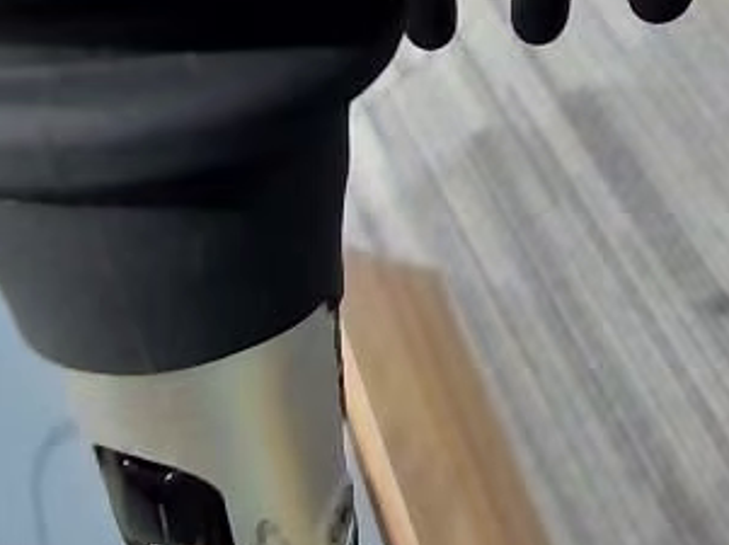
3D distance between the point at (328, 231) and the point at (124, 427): 25mm
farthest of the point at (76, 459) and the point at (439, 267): the point at (439, 267)
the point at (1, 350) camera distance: 324mm
